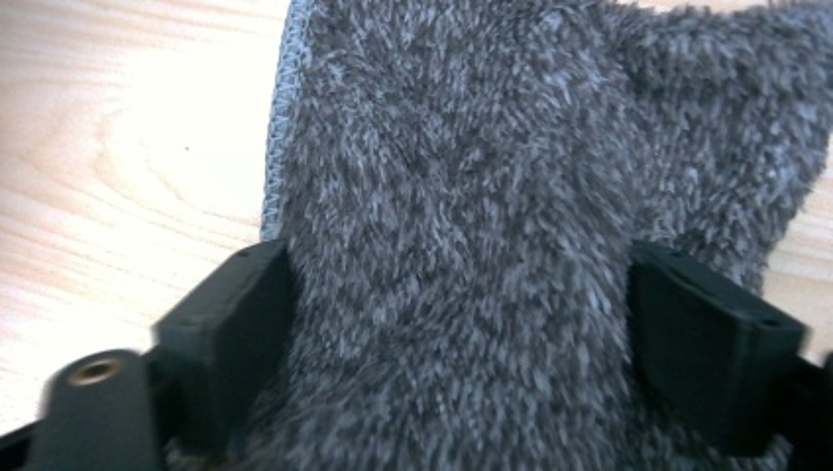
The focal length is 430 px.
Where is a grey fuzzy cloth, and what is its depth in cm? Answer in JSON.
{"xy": [509, 134], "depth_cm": 9.5}
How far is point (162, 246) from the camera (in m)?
0.12
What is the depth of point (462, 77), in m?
0.10
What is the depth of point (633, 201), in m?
0.09
